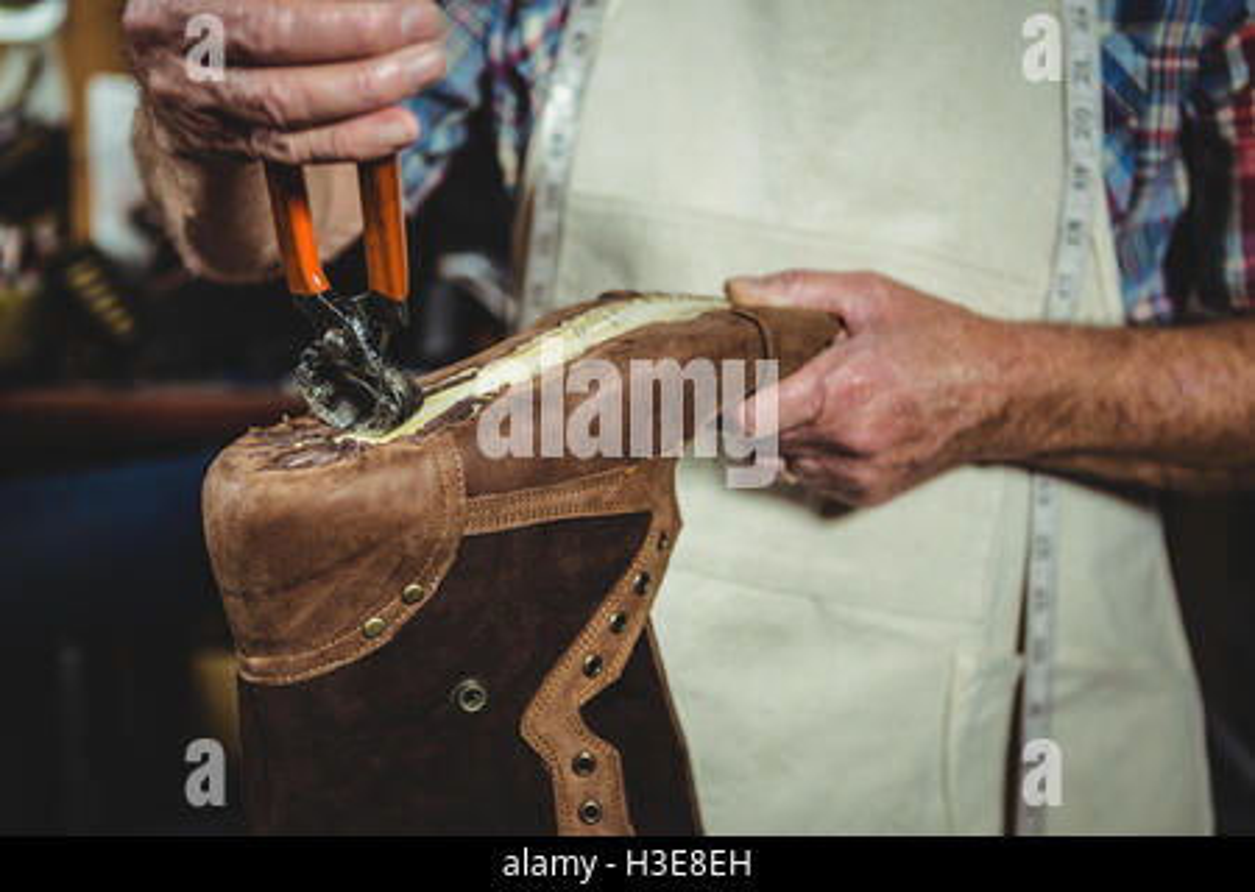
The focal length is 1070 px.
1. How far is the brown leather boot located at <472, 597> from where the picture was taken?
45.7 cm
